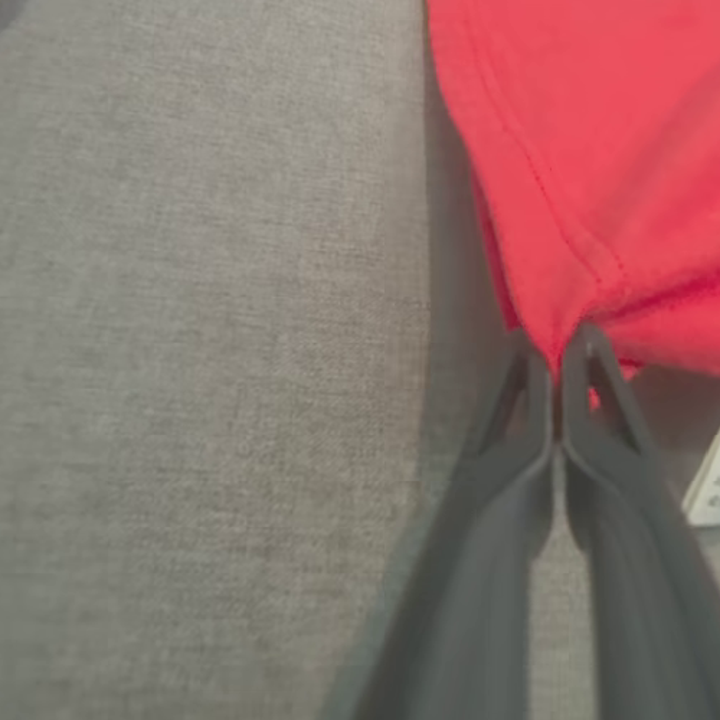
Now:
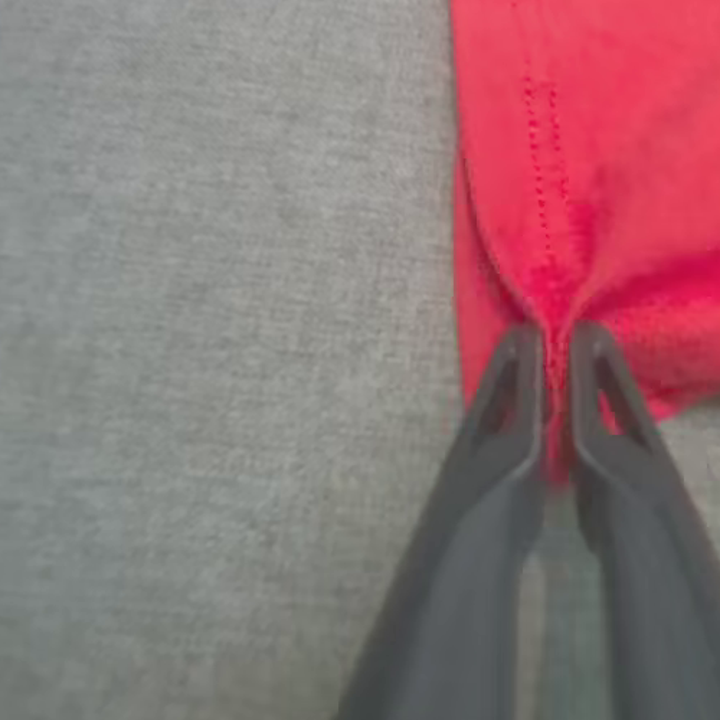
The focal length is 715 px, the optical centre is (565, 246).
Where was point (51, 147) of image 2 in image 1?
[18, 620]
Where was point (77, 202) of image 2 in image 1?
[55, 688]
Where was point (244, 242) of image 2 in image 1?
[233, 714]
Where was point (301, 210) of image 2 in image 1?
[285, 666]
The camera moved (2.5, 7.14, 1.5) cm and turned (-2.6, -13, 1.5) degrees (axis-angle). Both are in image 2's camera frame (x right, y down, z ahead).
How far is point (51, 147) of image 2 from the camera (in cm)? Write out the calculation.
Same point in image 1: (18, 620)
Lens distortion: too large to triangulate
Depth by eye ≈ 11.3 cm
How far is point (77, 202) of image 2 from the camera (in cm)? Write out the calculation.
Same point in image 1: (55, 688)
Lens distortion: too large to triangulate
Depth by eye ≈ 10.9 cm
